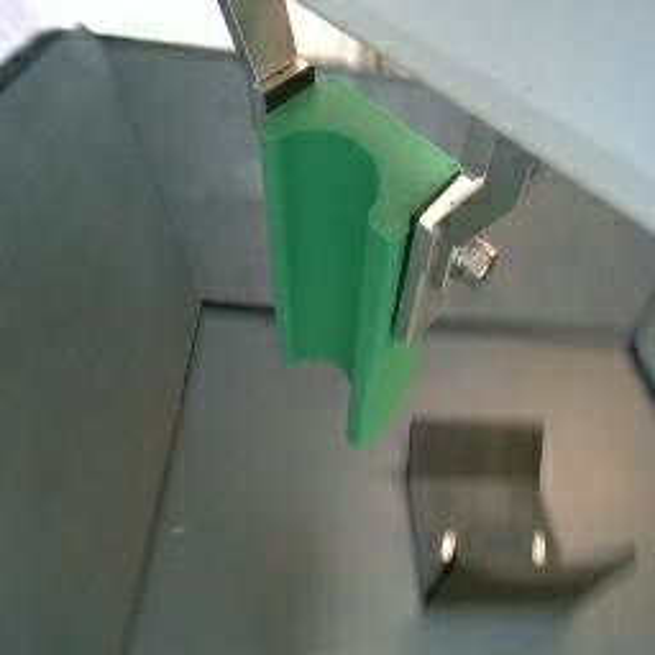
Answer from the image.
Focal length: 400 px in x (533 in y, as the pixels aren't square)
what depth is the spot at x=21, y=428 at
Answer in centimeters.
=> 24.7
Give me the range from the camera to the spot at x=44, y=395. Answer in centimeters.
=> 26.4
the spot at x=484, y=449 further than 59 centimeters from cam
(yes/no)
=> No.
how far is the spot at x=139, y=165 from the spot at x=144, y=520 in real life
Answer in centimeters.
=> 26.5
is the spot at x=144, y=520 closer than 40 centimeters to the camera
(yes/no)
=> Yes.
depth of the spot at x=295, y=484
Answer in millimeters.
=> 339
